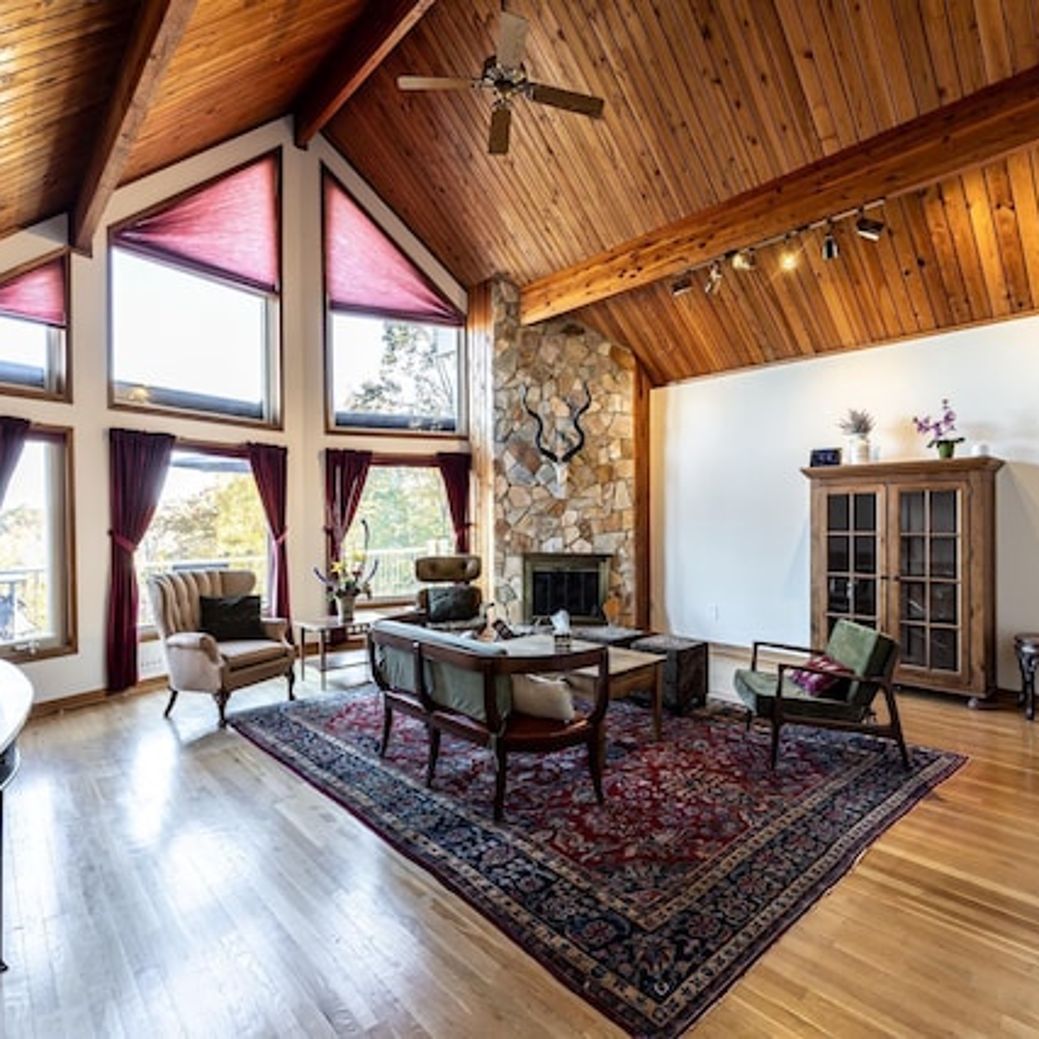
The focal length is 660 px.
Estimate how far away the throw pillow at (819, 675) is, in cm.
379.5
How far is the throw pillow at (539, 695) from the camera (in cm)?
317.2
